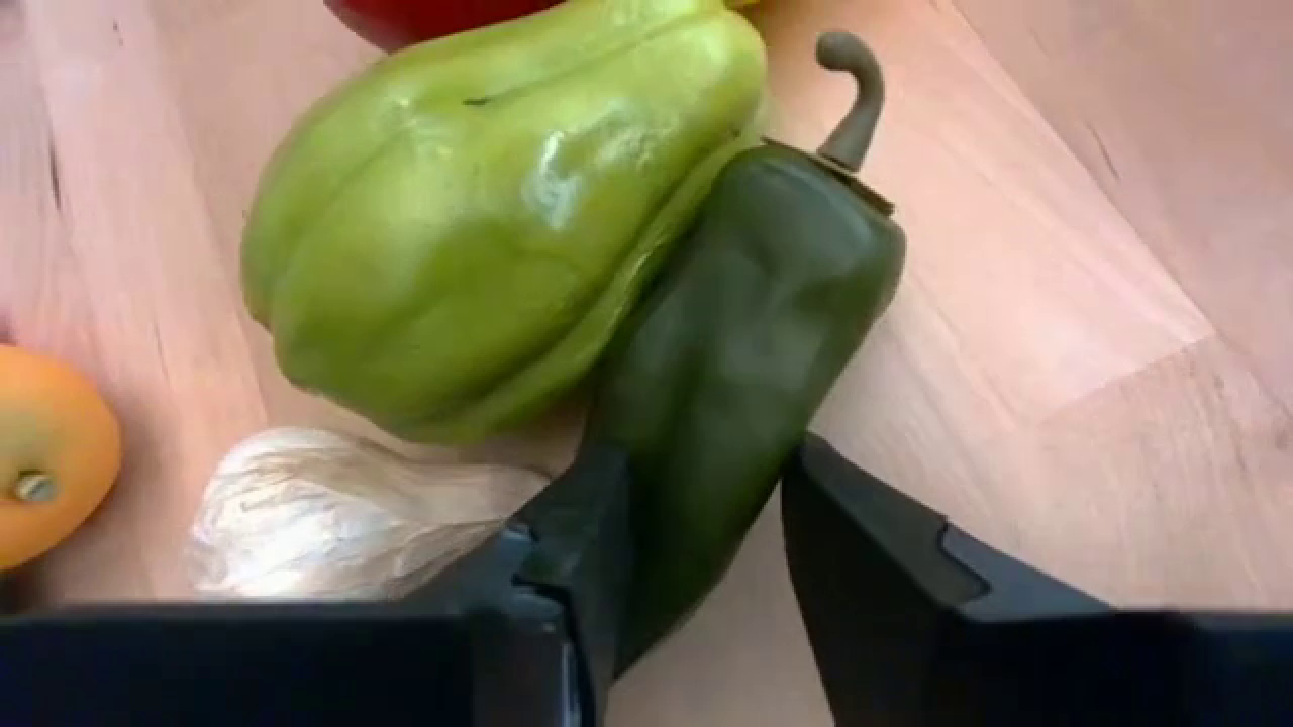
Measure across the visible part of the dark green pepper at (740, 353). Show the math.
True size ≈ 3.1 cm
Edge pixels: (648, 297), (821, 403)
Apparent size = √((821 − 648)² + (403 − 297)²) = 203 px
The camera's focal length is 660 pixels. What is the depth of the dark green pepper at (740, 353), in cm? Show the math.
Depth = focal length × true size ÷ apparent size = 660 × 3.1 ÷ 203 = 10.1 cm
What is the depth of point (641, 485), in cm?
9.9
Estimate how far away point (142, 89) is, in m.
0.20
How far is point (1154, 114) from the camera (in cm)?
12.1
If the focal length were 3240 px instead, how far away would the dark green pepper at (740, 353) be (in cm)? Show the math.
Depth = focal length × true size ÷ apparent size = 3240 × 3.1 ÷ 203 = 49.5 cm
